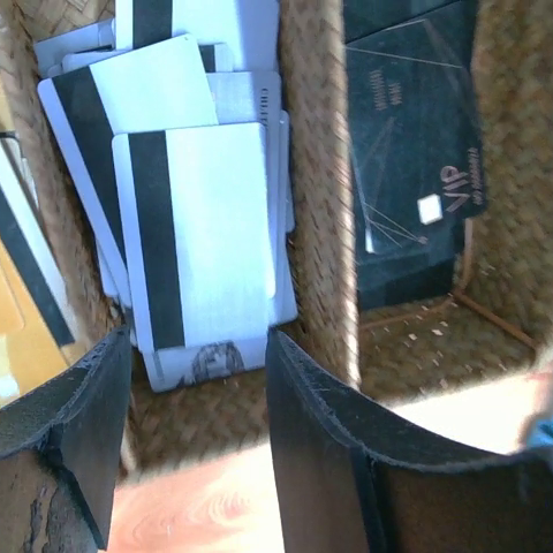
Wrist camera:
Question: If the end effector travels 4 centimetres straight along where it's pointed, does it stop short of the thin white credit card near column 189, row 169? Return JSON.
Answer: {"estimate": true}

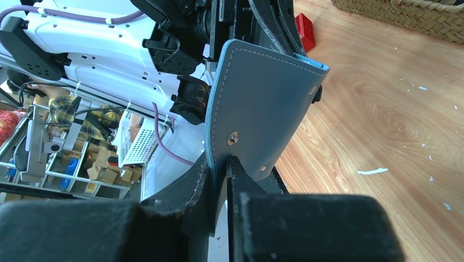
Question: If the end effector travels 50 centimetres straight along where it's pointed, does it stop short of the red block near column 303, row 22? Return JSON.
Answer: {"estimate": false}

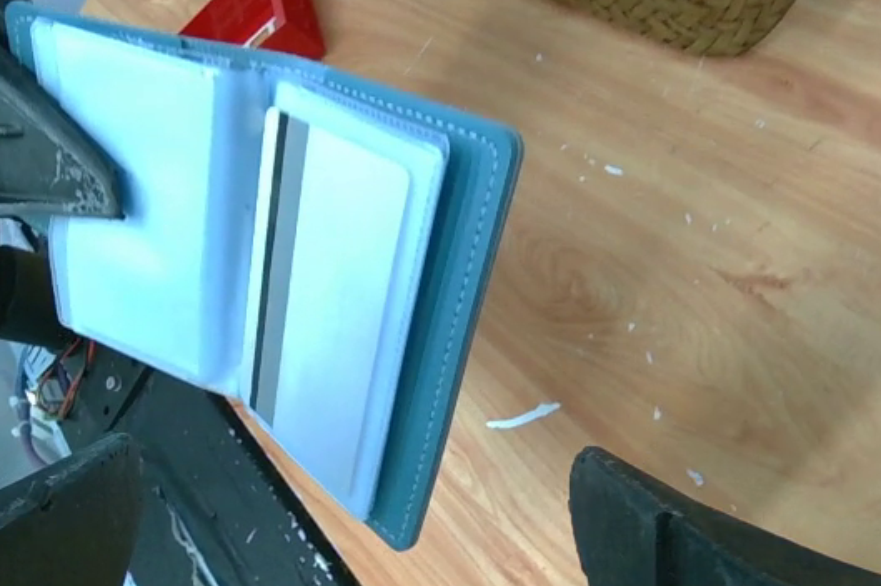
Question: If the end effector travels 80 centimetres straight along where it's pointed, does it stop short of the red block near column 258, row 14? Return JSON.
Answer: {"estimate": false}

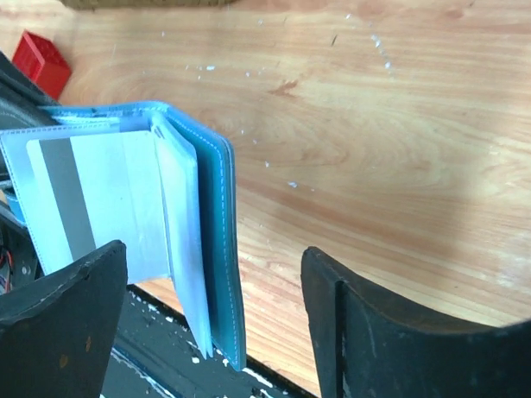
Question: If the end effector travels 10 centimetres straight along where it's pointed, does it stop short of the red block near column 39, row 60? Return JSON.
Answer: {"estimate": true}

